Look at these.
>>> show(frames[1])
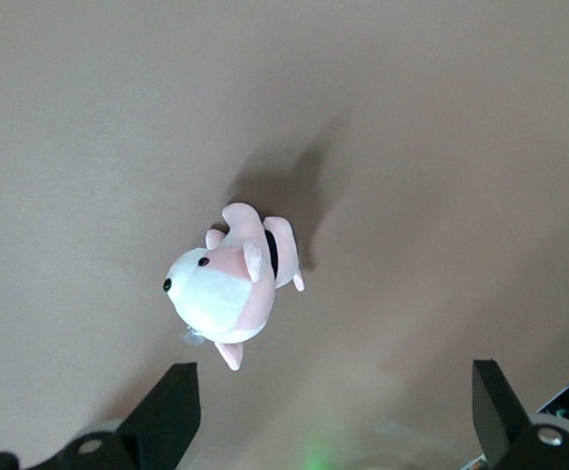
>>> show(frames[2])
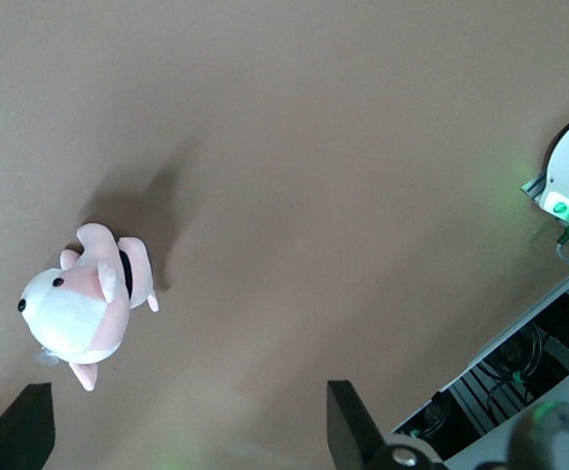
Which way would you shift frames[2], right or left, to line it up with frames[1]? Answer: right
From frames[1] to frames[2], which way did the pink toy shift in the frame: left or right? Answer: left
